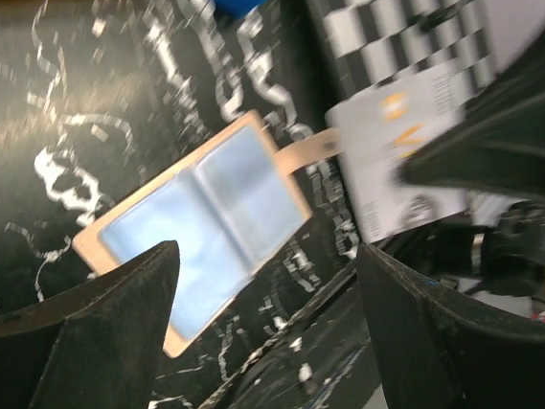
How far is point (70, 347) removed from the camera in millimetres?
69

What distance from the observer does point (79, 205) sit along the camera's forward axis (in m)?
0.22

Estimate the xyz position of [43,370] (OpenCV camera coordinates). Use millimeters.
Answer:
(-38, 27, 61)

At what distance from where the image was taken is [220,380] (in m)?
0.28

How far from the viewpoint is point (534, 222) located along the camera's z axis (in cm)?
34.3

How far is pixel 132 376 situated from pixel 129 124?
0.587 feet

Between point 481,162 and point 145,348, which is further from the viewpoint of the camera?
point 481,162

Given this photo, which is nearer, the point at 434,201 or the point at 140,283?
the point at 140,283

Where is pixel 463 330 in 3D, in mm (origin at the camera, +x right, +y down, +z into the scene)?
(35, 23, 69)

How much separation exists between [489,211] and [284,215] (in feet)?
1.24

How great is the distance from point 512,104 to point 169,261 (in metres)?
0.15

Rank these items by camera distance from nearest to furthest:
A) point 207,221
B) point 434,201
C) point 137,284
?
point 137,284 → point 434,201 → point 207,221

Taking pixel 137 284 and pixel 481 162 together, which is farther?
pixel 481 162

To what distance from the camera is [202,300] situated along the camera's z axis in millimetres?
263

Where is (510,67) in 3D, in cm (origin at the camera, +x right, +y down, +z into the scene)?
(10.8, -6.2, 16.9)

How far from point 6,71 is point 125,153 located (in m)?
0.07

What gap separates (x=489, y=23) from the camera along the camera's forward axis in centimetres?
51.2

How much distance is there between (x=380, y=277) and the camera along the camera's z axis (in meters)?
0.12

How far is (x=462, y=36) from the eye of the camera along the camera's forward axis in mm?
461

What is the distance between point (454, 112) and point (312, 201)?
180mm

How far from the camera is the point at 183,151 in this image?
26.3 cm

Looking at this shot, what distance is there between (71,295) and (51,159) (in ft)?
0.51

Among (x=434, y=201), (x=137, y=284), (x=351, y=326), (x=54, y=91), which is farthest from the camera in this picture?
(x=351, y=326)
